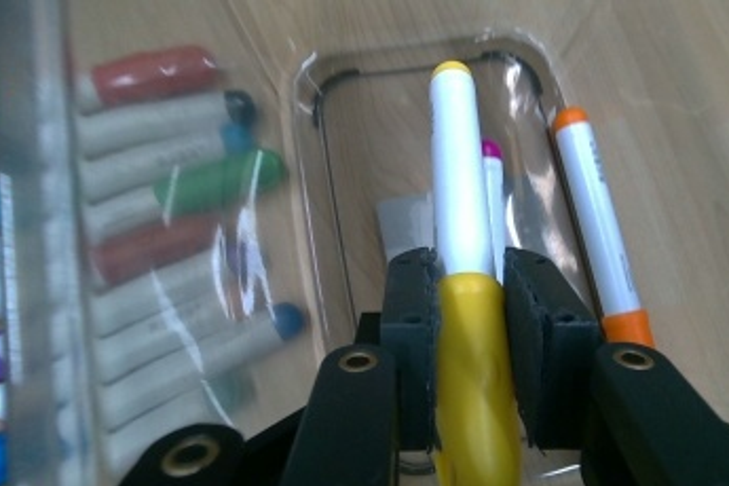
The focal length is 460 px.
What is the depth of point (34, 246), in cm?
16.7
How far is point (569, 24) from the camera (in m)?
0.220
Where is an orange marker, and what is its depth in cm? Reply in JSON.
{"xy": [626, 322], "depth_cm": 17.6}
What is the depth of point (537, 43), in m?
0.216
